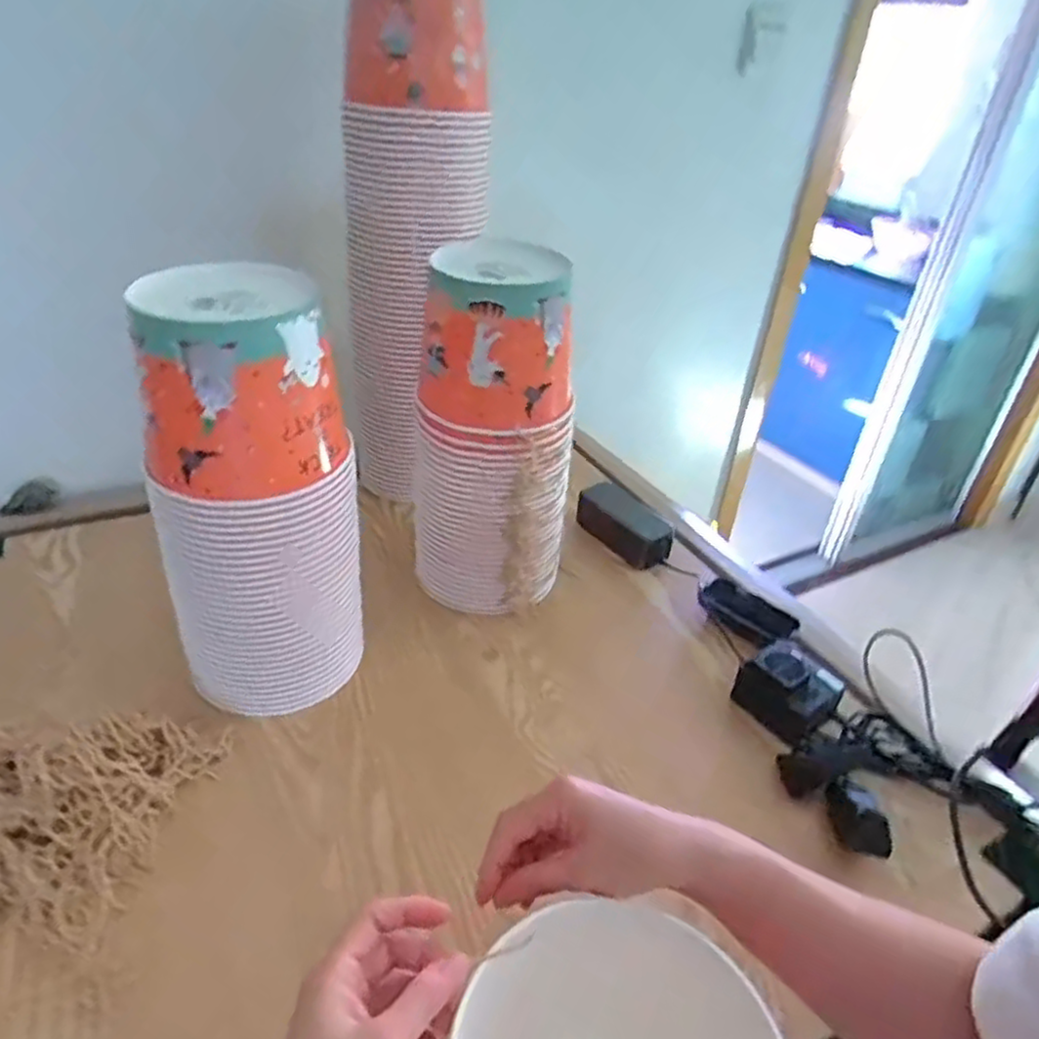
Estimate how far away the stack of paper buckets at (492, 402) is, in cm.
73.0
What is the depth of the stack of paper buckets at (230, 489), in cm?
59.6
